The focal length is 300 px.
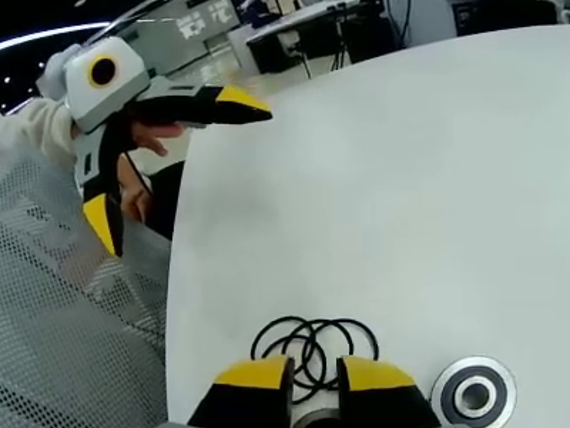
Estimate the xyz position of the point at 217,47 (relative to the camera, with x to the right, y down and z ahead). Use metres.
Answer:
(-1.111, -2.619, 4.195)

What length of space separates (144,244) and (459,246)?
27.5cm

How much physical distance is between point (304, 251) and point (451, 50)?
0.48 metres

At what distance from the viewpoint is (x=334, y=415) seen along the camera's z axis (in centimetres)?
11.4

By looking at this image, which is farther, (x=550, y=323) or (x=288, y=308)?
(x=288, y=308)

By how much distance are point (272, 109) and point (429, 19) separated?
194.3 centimetres

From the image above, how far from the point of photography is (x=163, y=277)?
0.905ft

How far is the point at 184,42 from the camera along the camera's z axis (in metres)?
4.21

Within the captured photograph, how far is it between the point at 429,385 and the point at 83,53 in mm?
354

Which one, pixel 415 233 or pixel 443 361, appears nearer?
pixel 443 361

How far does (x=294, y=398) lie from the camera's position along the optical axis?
0.469ft

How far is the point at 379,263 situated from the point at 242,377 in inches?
5.03

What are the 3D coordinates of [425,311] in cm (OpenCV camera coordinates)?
(7.8, 5.5, 15.1)

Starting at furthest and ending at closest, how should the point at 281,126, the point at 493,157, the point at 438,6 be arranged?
the point at 438,6, the point at 281,126, the point at 493,157

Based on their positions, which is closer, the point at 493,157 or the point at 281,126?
the point at 493,157

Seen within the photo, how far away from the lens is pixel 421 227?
0.640 feet

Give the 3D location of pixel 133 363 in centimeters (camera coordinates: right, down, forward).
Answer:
(-12.6, 12.0, 20.2)

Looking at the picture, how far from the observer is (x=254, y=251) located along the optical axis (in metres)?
0.24

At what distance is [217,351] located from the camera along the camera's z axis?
18.3 centimetres

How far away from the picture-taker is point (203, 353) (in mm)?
186

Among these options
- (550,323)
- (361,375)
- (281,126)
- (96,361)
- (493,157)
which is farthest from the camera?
(281,126)

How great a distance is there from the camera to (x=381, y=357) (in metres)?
0.14

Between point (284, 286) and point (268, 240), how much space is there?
0.162 ft
